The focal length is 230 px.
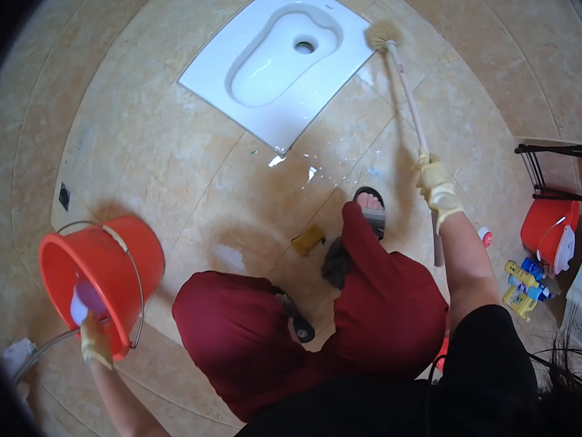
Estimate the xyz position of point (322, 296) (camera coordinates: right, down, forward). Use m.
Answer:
(0.102, 0.257, 0.706)

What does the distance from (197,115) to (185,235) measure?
0.37 meters

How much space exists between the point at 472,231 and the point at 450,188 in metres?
0.12

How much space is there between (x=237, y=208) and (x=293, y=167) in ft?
0.66

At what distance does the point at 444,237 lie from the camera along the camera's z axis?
34.9 centimetres

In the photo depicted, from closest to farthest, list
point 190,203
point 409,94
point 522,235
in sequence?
point 409,94 → point 190,203 → point 522,235

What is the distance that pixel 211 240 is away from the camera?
66.6cm

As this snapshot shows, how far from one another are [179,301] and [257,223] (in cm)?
35.6

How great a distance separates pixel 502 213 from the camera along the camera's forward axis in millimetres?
645

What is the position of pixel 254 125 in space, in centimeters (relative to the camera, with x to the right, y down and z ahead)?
(-10.4, -25.3, 57.7)

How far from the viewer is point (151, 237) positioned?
2.139 feet

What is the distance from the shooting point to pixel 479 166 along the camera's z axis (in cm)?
60.5

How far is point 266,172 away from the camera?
24.08 inches

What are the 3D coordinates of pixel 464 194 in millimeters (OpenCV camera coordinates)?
(627, -86, 632)

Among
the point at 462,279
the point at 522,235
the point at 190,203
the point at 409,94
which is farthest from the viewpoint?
the point at 522,235

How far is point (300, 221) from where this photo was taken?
644 mm

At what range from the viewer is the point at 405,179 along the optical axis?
625 millimetres

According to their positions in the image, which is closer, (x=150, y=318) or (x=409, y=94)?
(x=409, y=94)

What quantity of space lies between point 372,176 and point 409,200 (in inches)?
6.25

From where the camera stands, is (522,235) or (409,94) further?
(522,235)

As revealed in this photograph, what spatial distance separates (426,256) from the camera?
706mm

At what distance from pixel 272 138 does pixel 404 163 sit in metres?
0.40
